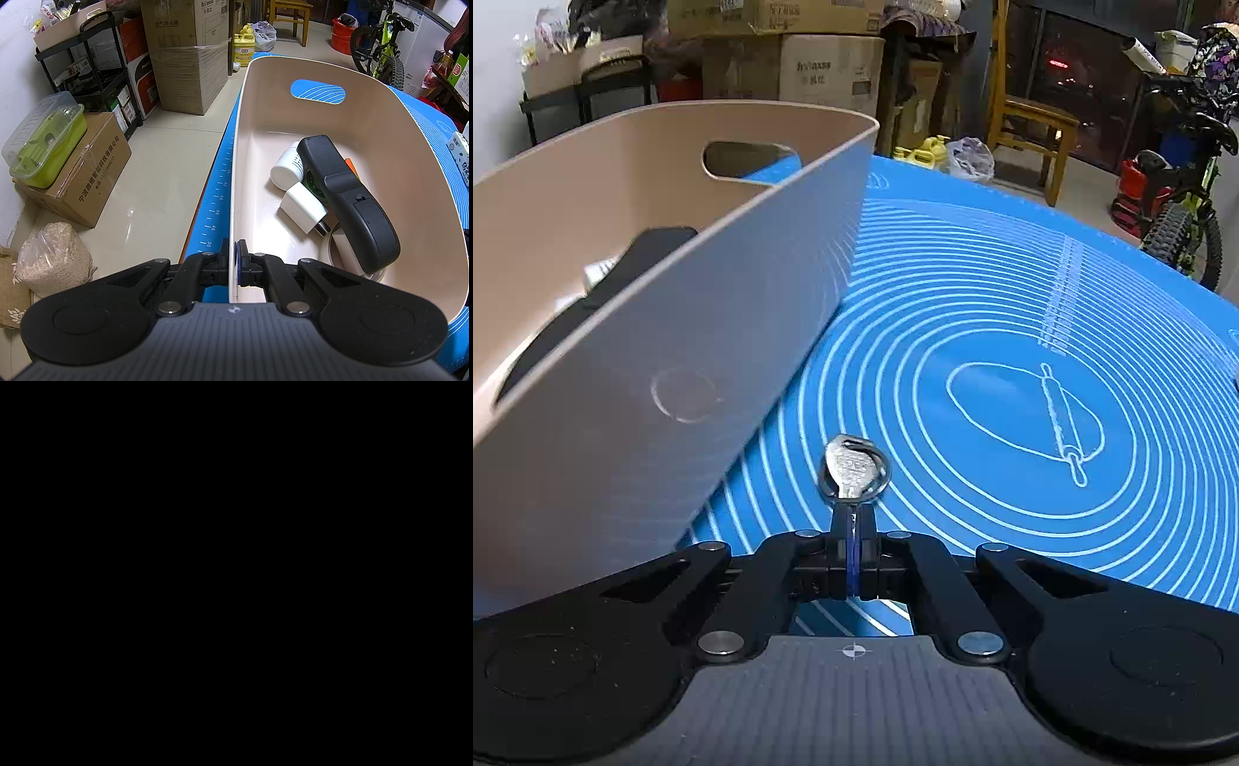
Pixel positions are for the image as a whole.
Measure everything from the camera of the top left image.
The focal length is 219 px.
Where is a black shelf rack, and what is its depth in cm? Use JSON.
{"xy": [97, 76], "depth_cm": 64.4}
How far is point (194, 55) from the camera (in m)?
0.76
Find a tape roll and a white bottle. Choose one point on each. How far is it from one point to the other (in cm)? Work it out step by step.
Tape roll: at (326, 249), depth ≈ 21.1 cm
White bottle: at (286, 173), depth ≈ 23.9 cm
Offset in the image plane ≈ 9.1 cm
Depth offset = 23.9 − 21.1 = 2.8 cm
Straight-line distance = √(offset in the image plane² + depth offset²) = √(9.1² + 2.8²) = 9.5 cm
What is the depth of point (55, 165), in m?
0.53
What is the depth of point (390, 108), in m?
0.22
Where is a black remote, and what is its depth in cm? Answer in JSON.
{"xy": [349, 199], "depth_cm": 18.9}
